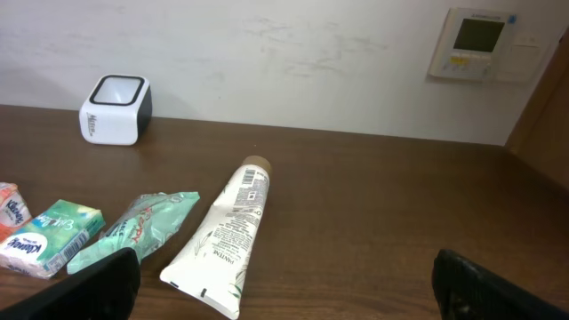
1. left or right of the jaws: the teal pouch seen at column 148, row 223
left
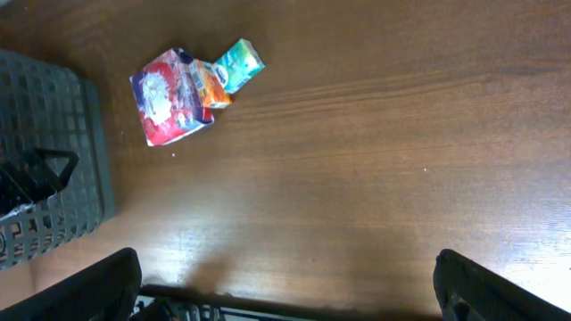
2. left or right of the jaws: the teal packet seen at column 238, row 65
left
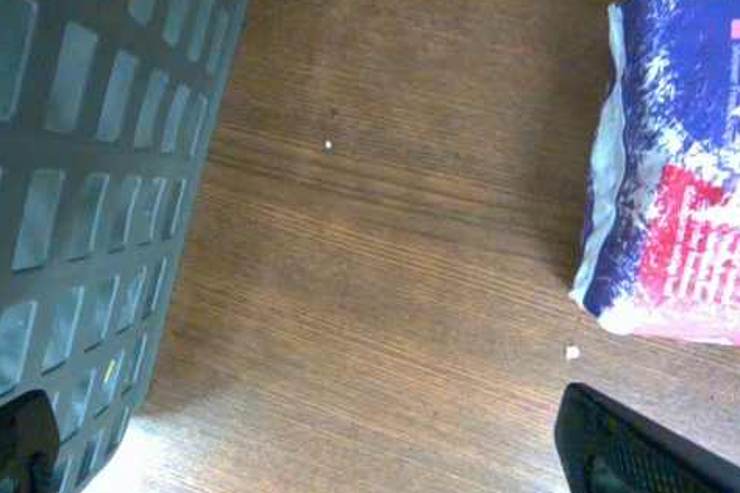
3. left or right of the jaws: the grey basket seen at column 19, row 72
left
